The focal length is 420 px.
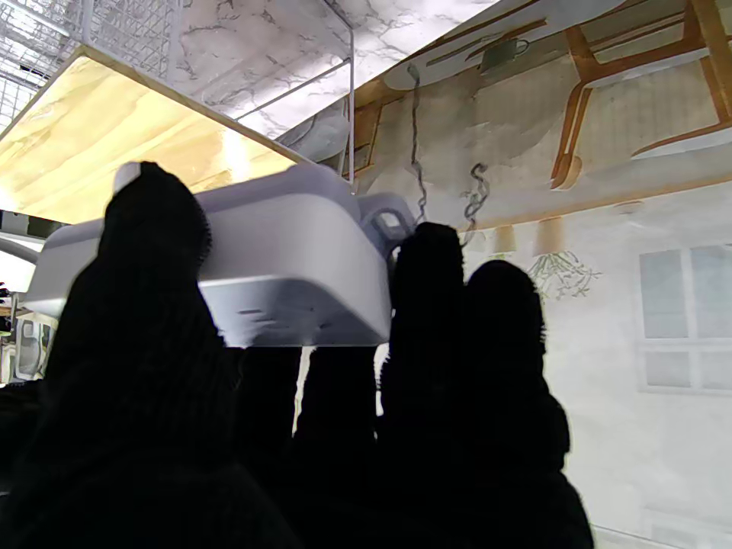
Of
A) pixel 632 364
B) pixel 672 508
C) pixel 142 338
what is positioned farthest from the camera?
pixel 632 364

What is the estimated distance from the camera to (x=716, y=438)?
0.41 metres

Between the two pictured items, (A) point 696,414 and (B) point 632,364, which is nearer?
(A) point 696,414

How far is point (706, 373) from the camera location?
0.43m

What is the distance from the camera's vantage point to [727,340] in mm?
431

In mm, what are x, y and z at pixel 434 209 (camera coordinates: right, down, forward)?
(106, -103, 689)

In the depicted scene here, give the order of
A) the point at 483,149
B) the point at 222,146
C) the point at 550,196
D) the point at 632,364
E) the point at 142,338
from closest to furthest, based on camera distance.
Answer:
the point at 142,338 → the point at 222,146 → the point at 632,364 → the point at 550,196 → the point at 483,149

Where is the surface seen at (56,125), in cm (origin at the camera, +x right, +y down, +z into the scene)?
(-22.0, -10.6, 27.6)

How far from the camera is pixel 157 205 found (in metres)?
0.08

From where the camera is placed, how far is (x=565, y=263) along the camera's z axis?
543 millimetres

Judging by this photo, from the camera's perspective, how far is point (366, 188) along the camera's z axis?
0.80 metres

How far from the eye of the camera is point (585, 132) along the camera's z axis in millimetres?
582

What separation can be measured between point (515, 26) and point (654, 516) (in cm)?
70.3

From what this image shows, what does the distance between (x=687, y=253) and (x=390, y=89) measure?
0.57 meters

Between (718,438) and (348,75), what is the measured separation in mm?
540

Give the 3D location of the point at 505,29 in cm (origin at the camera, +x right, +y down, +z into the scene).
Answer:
(22.4, -40.1, 72.8)

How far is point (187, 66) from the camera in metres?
0.50

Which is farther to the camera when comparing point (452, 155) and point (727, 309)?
point (452, 155)

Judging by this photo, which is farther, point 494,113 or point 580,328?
point 494,113

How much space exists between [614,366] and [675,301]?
8.9 cm

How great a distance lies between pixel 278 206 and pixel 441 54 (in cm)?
79.8

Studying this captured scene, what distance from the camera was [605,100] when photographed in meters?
0.58
